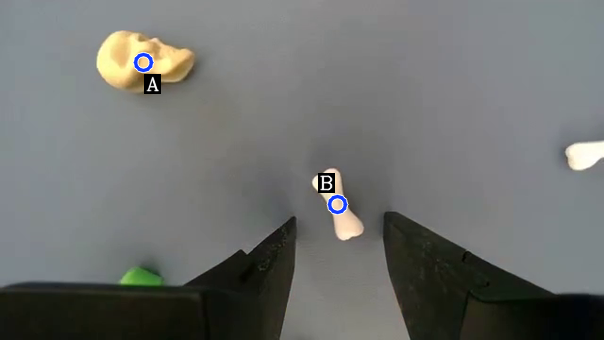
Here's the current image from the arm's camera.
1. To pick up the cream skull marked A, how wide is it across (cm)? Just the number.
1.6
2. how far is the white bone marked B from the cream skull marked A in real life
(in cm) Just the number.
7.0
